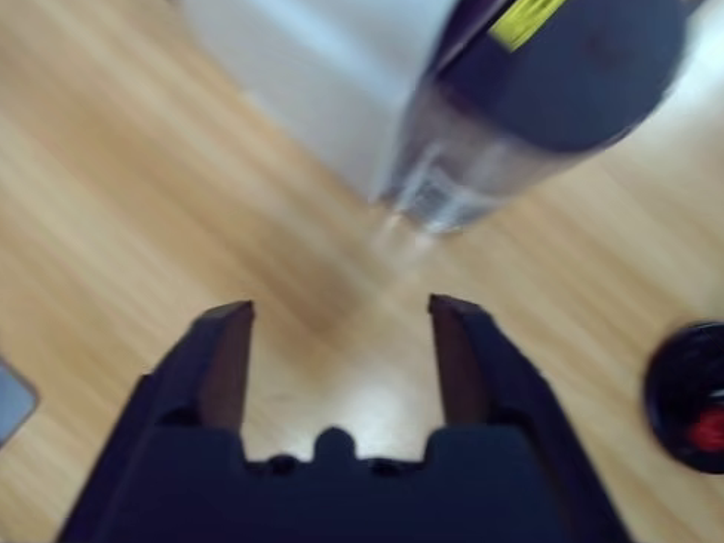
Depth reading at the point at (353, 362)? -> approximately 31.7 centimeters
depth from camera for the capsule rack at (721, 416) -> approximately 28.8 centimeters
Tell me the distance between the camera and the point at (426, 319). -> approximately 32.5 centimeters
What depth does the camera see the point at (606, 430) at? -> approximately 32.3 centimeters
